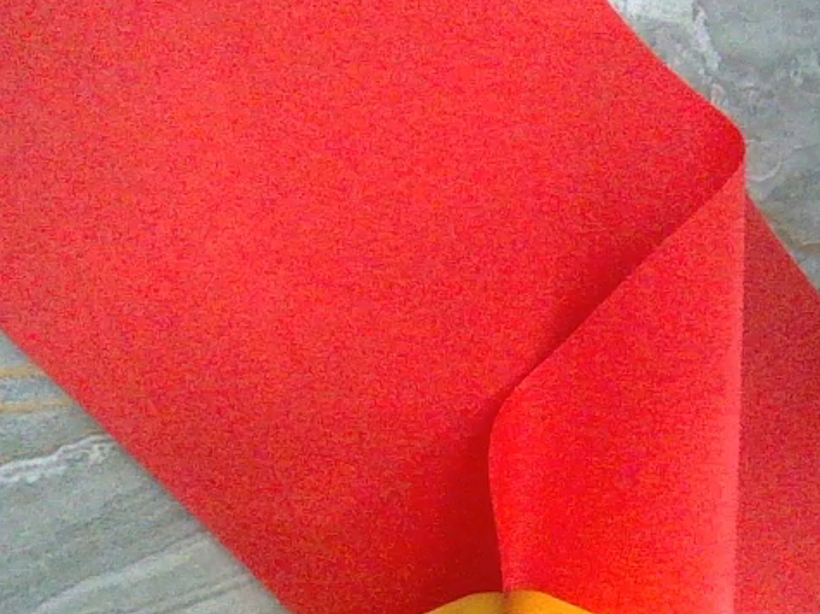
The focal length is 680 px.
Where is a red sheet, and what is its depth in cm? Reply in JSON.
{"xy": [308, 218], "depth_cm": 8.9}
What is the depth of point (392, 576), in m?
0.090
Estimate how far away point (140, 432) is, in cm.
8.1
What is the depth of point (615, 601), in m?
0.095
